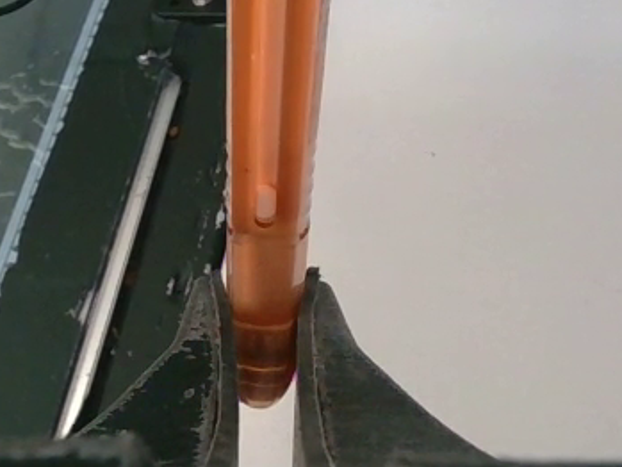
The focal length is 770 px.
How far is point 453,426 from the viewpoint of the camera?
351 millimetres

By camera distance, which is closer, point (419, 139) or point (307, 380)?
point (307, 380)

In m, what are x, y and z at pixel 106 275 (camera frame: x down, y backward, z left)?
(0.022, -0.413, 0.111)

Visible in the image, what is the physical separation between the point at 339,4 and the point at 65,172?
0.640 feet

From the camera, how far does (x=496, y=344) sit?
364 mm

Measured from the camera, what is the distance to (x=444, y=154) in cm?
41.2

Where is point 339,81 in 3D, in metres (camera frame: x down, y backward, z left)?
(-0.089, -0.446, -0.016)

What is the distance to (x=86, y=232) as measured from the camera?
1.395ft

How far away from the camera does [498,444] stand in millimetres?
345

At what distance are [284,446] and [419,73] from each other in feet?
1.260

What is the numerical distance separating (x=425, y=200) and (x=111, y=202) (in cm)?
17.4

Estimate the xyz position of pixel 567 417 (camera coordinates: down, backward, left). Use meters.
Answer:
(0.081, -0.345, -0.113)

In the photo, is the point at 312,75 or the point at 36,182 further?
the point at 36,182

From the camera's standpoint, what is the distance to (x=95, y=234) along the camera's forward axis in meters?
0.423

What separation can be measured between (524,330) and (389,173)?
108 millimetres

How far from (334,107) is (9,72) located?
0.717 feet

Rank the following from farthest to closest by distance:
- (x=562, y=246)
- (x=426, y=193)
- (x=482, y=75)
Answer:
(x=482, y=75) → (x=426, y=193) → (x=562, y=246)

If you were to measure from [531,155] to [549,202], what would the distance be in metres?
0.028

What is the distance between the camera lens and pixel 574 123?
0.407 metres

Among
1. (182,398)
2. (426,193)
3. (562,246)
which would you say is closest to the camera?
(182,398)

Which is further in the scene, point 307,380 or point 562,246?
point 562,246

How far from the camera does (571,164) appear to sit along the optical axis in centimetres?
39.7

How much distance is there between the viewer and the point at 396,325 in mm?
376
